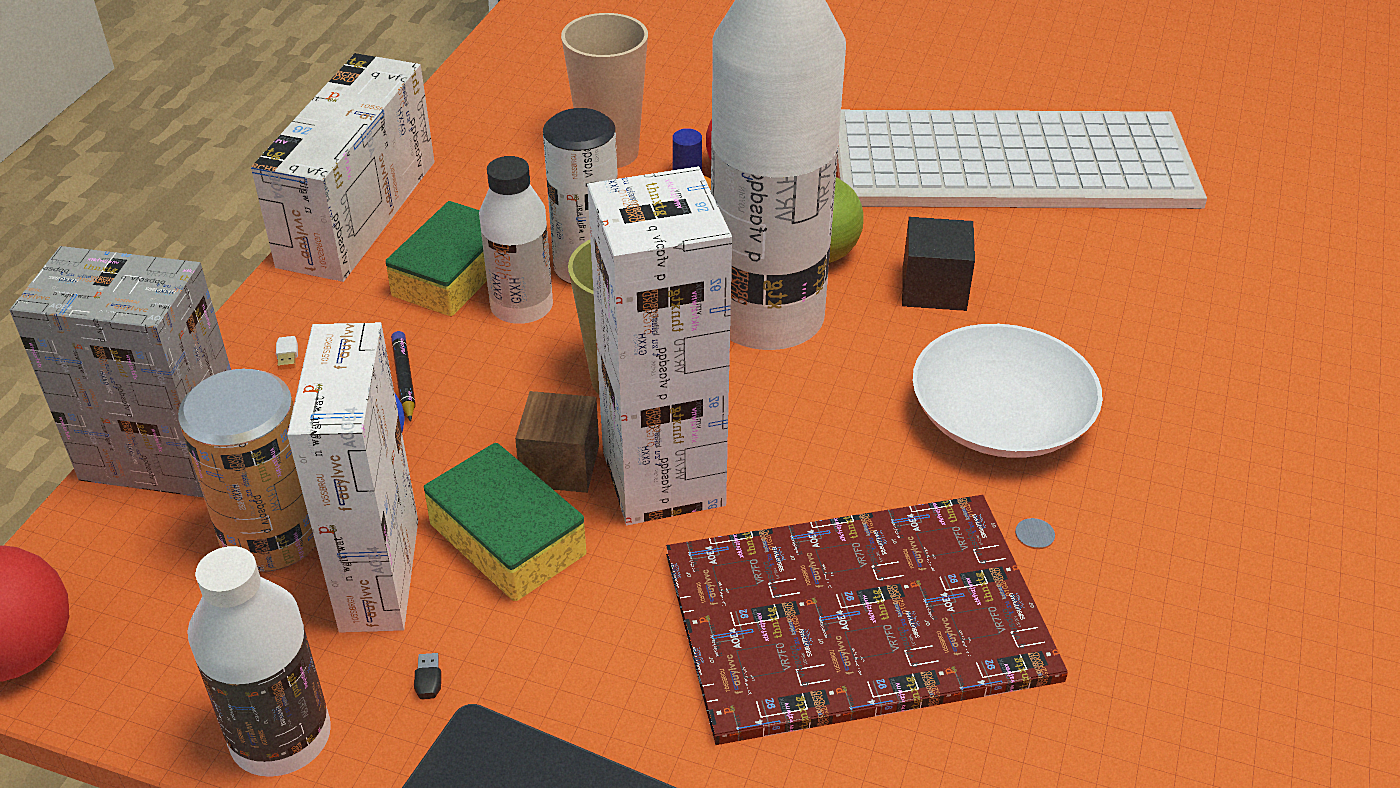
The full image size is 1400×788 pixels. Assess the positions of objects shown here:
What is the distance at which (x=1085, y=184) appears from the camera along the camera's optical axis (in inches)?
48.77

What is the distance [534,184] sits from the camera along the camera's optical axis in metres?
1.265

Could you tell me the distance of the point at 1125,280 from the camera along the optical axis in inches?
46.21

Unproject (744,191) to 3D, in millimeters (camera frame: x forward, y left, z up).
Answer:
(1021, -30, 138)

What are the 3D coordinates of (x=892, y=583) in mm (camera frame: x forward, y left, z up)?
(937, -121, -119)

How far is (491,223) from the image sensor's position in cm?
107.6

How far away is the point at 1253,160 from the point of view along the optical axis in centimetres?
129.5

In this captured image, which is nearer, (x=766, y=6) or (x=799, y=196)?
(x=766, y=6)

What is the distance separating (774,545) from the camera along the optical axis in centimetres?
95.9

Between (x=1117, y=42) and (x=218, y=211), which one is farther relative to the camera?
(x=218, y=211)

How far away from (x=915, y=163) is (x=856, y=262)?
132 millimetres

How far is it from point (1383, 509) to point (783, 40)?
1.658 ft

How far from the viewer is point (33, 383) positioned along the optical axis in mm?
2156

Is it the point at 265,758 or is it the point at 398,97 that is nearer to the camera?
the point at 265,758

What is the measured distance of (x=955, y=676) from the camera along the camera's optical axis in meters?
0.885

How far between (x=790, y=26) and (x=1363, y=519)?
498mm

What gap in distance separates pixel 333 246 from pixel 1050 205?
1.904 ft
